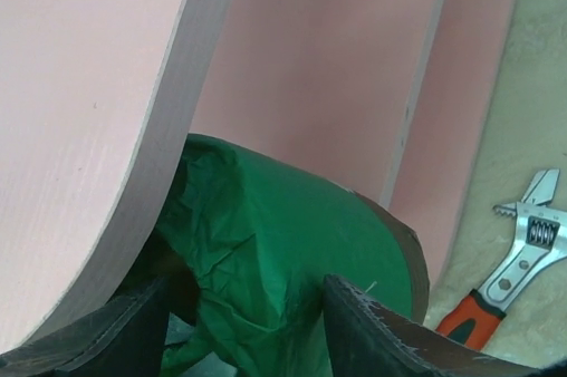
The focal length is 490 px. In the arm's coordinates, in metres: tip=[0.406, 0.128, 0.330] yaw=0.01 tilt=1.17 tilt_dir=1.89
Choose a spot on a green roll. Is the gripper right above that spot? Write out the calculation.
Green roll: pixel (270, 231)
Going straight down, the gripper lands at: (242, 278)
Gap right in the picture: about 0.018 m
Gap up in the picture: about 0.010 m
Picture right, in the arm's axes = (cos(yaw), sin(yaw)) = (cos(0.01), sin(0.01)) = (1.000, 0.010)
Picture up, in the arm's axes = (-sin(yaw), cos(yaw)) = (-0.010, 1.000)
Move = gap right * picture right + gap up * picture up = 0.018 * (1.000, 0.010) + 0.010 * (-0.010, 1.000) = (0.018, 0.010) m
New position = tip + move = (0.406, 0.128) + (0.018, 0.010) = (0.424, 0.138) m
Length of the move = sqrt(0.018^2 + 0.010^2) = 0.021 m
Lined up (within 0.02 m)? 0.021 >= 0.02, so no
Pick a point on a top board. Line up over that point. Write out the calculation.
Top board: pixel (36, 108)
Going straight down, the gripper lands at: (242, 278)
Gap right in the picture: about -0.042 m
Gap up in the picture: about 0.048 m
Picture right, in the arm's axes = (cos(yaw), sin(yaw)) = (cos(0.01), sin(0.01)) = (1.000, 0.010)
Picture up, in the arm's axes = (-sin(yaw), cos(yaw)) = (-0.010, 1.000)
Move = gap right * picture right + gap up * picture up = -0.042 * (1.000, 0.010) + 0.048 * (-0.010, 1.000) = (-0.042, 0.048) m
New position = tip + move = (0.406, 0.128) + (-0.042, 0.048) = (0.364, 0.176) m
Length of the move = sqrt((-0.042)^2 + 0.048^2) = 0.064 m
Lined up to begin with (within 0.02 m)? 0.064 >= 0.02, so no
